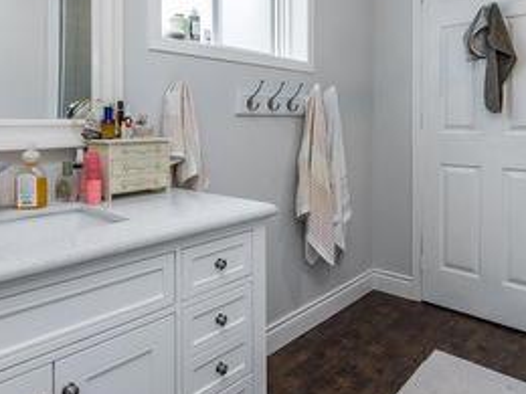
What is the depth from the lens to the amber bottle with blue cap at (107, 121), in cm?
149.7
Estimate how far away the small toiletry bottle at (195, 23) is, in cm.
196.2
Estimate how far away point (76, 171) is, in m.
1.46
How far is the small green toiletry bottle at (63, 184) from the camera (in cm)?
145.8
